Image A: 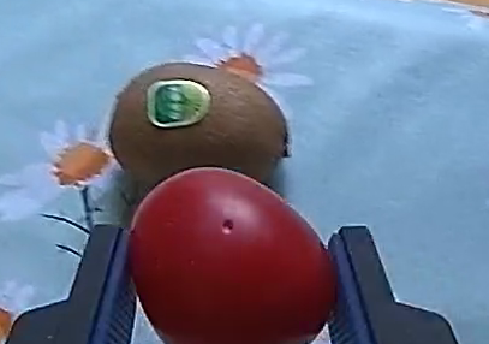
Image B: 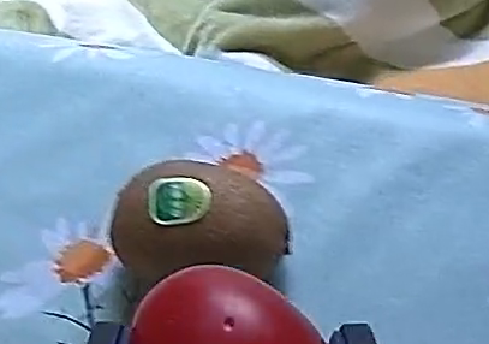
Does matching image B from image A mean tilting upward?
yes

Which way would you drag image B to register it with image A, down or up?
up

